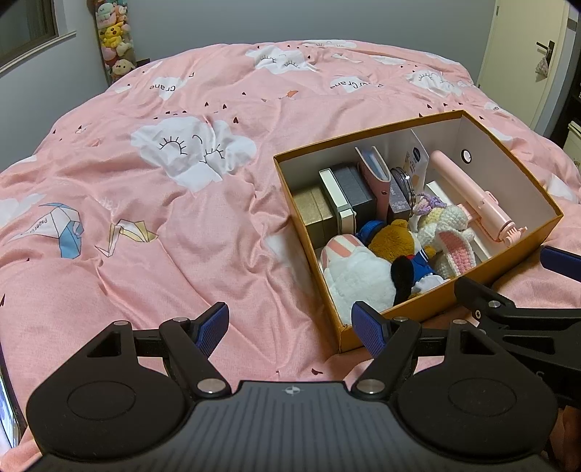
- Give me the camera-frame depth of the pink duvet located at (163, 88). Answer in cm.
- 62.1 centimetres
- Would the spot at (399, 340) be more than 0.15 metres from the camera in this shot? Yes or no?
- no
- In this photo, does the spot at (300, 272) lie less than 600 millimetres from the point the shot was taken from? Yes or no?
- yes
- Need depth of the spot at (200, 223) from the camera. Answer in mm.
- 348 millimetres
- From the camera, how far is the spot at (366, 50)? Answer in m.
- 1.009 metres
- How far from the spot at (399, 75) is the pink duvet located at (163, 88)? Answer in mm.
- 768 millimetres
